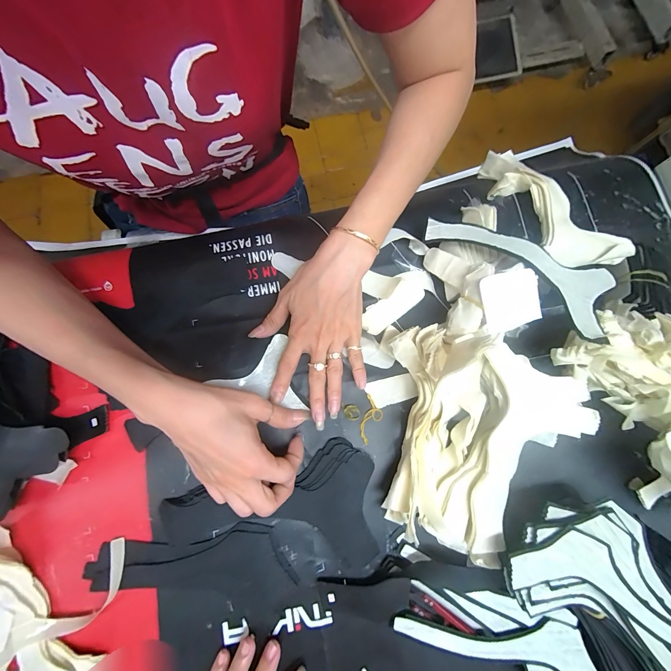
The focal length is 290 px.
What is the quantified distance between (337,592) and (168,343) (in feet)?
0.970

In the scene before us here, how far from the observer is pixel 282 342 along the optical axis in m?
0.306

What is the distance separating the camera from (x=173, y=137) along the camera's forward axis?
23.1cm

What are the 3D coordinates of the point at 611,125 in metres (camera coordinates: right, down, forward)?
(1.008, -0.767, 1.045)

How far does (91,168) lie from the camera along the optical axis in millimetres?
230

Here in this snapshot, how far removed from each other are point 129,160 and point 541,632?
21.13 inches

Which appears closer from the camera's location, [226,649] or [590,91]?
[226,649]

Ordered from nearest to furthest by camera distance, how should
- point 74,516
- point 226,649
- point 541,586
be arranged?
point 541,586 → point 226,649 → point 74,516

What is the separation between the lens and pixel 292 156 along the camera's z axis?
0.447 meters

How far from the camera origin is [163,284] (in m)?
0.320

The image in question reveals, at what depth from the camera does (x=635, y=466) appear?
28.3cm

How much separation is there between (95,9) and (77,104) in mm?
68

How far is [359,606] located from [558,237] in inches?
16.38

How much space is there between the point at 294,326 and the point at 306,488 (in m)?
0.157

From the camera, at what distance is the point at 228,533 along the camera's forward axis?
0.277m

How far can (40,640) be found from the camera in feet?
0.842

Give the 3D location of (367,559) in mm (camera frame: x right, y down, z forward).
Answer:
(29, 204, 260)

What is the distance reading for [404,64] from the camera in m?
0.256

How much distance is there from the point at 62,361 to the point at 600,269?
0.491 meters

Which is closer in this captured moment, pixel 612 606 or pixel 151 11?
pixel 151 11

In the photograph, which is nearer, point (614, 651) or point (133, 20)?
point (133, 20)

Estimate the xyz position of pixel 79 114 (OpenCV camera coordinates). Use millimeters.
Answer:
(-176, -152, 197)

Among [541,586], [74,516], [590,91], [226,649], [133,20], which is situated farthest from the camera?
[590,91]
